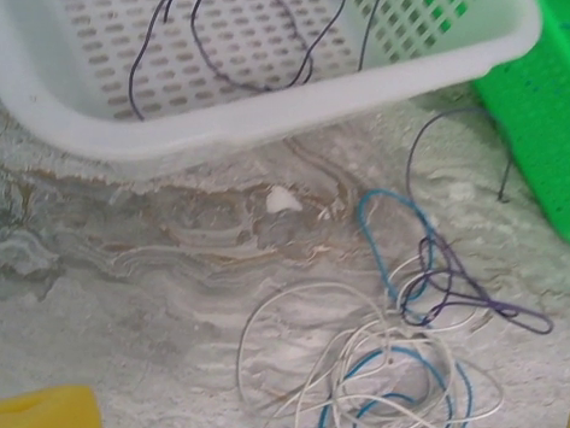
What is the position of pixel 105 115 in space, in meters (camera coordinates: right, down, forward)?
(-0.097, -0.054, 0.269)

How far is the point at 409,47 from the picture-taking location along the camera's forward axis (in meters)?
0.318

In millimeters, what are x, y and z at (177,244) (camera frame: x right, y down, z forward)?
(-57, 16, 258)

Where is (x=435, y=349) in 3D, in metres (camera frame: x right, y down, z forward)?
(0.090, 0.081, 0.273)

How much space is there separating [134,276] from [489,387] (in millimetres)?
215

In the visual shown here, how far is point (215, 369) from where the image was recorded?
0.238m

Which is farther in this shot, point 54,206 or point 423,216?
point 423,216

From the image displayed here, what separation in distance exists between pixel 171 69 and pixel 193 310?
0.145 metres

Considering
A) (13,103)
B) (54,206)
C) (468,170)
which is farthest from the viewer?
(468,170)

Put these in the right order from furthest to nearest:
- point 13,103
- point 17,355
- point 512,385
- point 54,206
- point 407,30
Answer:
point 407,30 → point 512,385 → point 54,206 → point 17,355 → point 13,103

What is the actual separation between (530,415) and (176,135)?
10.35 inches

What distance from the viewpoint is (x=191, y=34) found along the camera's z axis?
306 mm

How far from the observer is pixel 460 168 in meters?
0.334

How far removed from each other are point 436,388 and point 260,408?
0.341ft

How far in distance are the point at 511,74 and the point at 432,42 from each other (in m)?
0.063

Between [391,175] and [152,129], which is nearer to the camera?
[152,129]

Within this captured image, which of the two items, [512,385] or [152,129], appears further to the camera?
[512,385]

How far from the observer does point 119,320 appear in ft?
0.774

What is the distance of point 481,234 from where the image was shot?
1.036 feet

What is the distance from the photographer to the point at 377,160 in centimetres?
31.6

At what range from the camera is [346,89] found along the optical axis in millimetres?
192

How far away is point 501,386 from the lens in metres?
0.275

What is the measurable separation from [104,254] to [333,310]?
0.410ft
